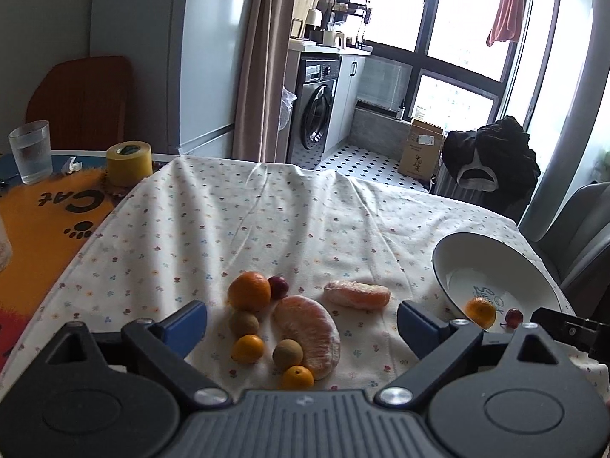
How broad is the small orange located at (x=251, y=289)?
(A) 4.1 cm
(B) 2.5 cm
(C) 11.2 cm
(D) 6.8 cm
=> (A)
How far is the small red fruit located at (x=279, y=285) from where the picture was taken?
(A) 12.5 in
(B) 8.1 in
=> (A)
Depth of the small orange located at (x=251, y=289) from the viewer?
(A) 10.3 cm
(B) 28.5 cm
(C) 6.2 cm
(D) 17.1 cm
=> (B)
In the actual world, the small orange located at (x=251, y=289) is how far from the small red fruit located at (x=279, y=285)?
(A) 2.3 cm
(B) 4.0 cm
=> (B)
